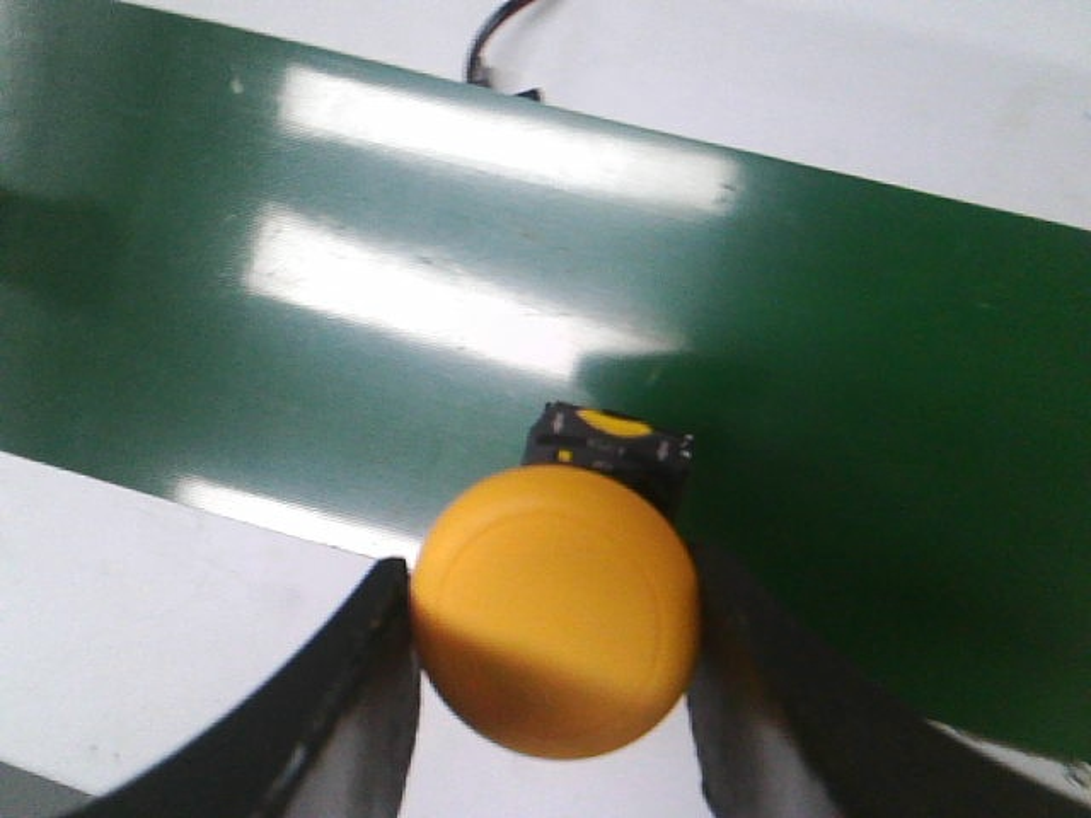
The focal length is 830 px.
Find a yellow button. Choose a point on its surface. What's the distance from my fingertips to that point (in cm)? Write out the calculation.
Where the fingertips would meet: pixel (556, 617), depth ≈ 11.7 cm
Yellow button: pixel (554, 583), depth ≈ 10.3 cm
Ahead = object depth − fingertip depth = 10.3 − 11.7 = -1.4 cm
Right of the fingertips ≈ 0.0 cm
Down from the fingertips ≈ -0.8 cm
Straight-line distance = √(ahead² + right² + down²) = √((-1.4)² + 0.0² + (-0.8)²) = 1.6 cm
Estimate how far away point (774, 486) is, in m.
0.247
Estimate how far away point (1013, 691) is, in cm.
24.0
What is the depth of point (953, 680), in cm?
24.2
